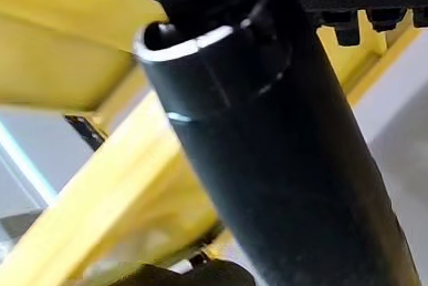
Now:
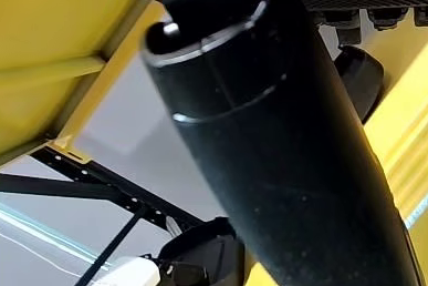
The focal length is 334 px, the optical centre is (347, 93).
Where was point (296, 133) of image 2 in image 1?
on the gripper
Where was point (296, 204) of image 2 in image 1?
on the gripper
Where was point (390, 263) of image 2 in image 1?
on the gripper
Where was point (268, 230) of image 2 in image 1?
on the gripper
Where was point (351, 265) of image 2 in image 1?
on the gripper
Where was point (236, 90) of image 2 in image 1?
on the gripper
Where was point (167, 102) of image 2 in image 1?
on the gripper
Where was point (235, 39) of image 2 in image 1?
on the gripper
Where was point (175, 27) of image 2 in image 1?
on the gripper
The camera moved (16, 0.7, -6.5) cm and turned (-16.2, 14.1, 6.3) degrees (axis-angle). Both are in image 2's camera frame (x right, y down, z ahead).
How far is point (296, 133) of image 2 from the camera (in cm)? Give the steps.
Match in image 1: it moves with the camera, so can't triangulate
Depth ≈ 6.2 cm
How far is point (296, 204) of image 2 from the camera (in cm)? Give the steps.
Match in image 1: it moves with the camera, so can't triangulate
Depth ≈ 6.7 cm
